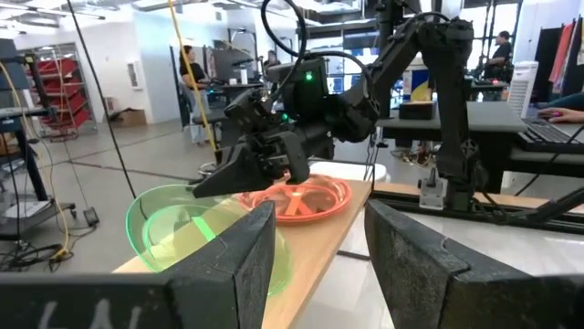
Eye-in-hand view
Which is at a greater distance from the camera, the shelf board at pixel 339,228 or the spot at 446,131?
spot at 446,131

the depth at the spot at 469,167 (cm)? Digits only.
62.8

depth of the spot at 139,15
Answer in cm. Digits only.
538.4

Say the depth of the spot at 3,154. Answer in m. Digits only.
2.363

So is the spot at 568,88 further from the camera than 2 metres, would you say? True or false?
true

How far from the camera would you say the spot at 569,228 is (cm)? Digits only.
57.7

